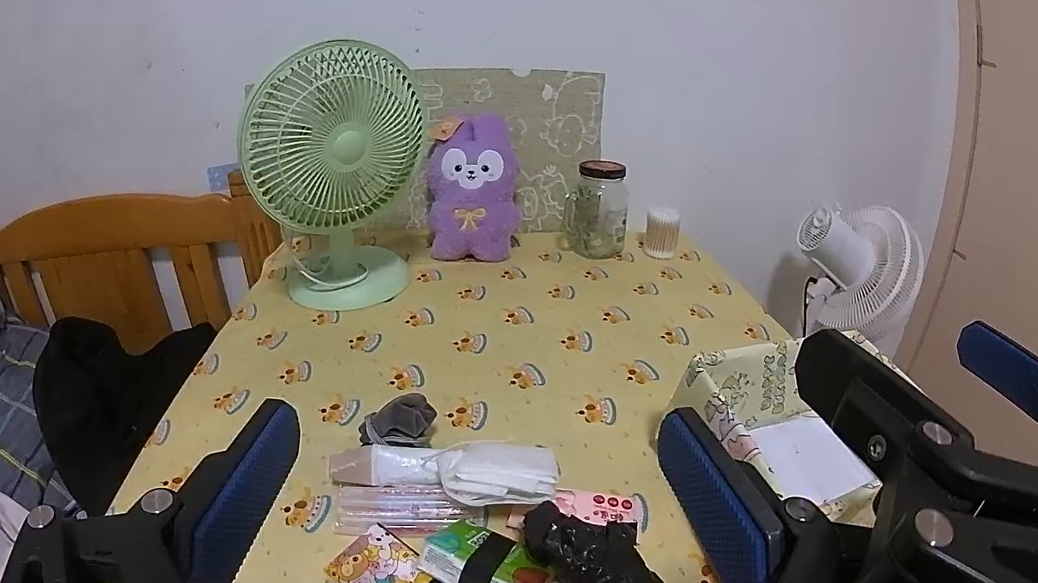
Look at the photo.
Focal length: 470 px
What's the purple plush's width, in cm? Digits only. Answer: 12.5
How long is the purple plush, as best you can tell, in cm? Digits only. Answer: 22.3
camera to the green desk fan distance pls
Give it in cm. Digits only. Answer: 44.7
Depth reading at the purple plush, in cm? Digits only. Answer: 67.3
